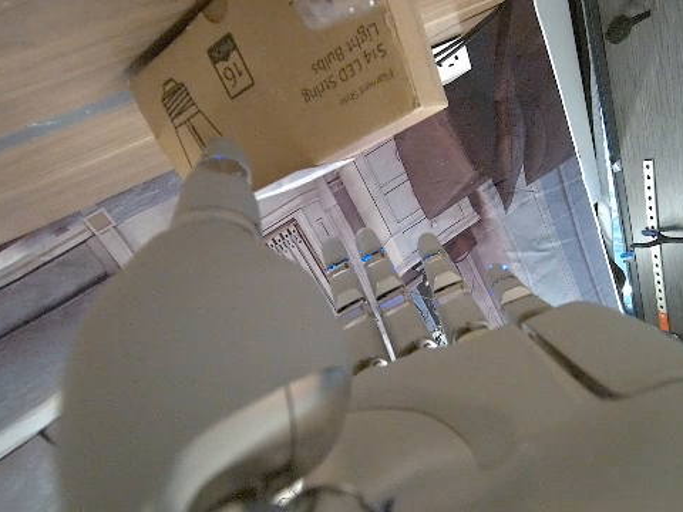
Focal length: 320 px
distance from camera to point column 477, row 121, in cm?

58.2 cm

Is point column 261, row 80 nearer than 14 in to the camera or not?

Yes

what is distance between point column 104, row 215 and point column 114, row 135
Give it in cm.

24.1 cm

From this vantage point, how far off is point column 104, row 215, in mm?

476 mm

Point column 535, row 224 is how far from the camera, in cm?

62.5 cm

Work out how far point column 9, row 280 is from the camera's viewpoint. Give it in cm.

46.6 cm

